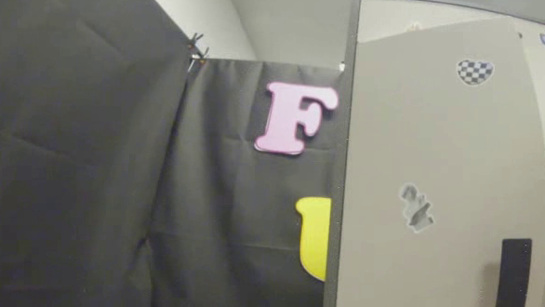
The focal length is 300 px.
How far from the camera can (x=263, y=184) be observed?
42.81 inches

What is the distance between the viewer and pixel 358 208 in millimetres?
395

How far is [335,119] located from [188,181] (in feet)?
2.075

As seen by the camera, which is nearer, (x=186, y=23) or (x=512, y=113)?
(x=512, y=113)

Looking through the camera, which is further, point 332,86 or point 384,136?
point 332,86

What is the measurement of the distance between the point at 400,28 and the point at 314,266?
0.857 m

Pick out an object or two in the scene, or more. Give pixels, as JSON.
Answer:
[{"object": "pale grey shoe cabinet", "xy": [437, 210]}]

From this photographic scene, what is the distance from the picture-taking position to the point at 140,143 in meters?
0.981

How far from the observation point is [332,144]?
113.1cm

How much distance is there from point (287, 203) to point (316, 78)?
64.4 cm

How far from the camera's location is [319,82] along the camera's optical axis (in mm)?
1279

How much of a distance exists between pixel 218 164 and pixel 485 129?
945mm

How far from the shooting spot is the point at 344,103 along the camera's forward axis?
471mm

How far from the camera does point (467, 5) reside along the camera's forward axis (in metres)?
0.484

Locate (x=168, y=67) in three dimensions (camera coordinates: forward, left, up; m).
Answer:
(1.140, 0.444, 0.401)

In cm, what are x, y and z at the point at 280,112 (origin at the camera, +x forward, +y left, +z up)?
(121.5, -2.8, 19.3)

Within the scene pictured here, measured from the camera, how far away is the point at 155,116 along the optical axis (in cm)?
106.9

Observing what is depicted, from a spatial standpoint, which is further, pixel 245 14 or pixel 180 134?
pixel 245 14
